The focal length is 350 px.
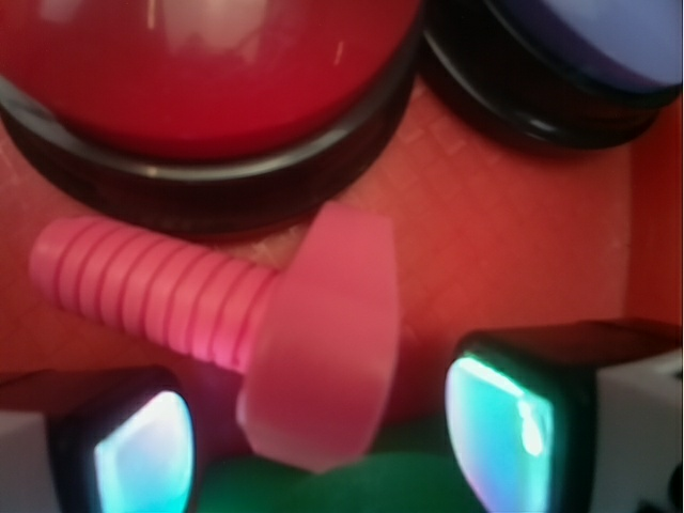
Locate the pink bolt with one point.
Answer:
(266, 321)

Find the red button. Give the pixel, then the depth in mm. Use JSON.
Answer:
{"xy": [203, 76], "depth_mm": 45}

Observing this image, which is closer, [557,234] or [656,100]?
[656,100]

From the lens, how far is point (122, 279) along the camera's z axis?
0.061 metres

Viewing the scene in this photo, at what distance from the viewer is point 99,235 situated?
0.064m

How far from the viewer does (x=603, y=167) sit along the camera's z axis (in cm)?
9.4

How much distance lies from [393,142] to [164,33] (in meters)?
0.054

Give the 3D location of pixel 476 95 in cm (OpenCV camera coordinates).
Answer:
(3.4, -3.8, 7.8)

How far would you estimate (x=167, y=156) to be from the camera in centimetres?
5.0

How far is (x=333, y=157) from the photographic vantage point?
0.062 meters

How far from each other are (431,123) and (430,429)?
71 millimetres

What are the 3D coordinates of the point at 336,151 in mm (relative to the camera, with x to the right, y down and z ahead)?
(2, -19, 60)

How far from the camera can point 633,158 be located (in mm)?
95

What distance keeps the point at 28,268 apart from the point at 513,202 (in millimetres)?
114

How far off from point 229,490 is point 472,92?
101 millimetres

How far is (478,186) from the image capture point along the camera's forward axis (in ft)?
0.286

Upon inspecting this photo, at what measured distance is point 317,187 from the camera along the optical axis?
67 millimetres

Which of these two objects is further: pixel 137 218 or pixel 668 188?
pixel 668 188
